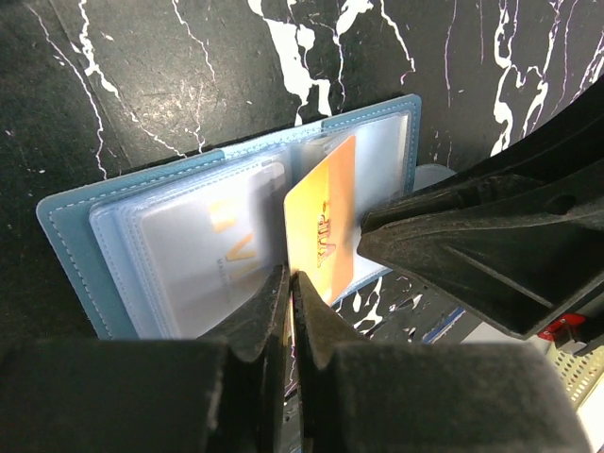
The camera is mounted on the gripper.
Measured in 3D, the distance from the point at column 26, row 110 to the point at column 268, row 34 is 7 centimeters.
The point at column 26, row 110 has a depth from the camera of 9 centimeters.
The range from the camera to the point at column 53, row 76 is 9 centimeters.
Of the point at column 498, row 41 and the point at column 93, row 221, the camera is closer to the point at column 93, row 221.
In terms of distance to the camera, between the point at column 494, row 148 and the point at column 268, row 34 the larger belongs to the point at column 494, row 148.
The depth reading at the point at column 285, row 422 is 24 centimeters.
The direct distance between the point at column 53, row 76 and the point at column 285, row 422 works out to 23 centimeters.
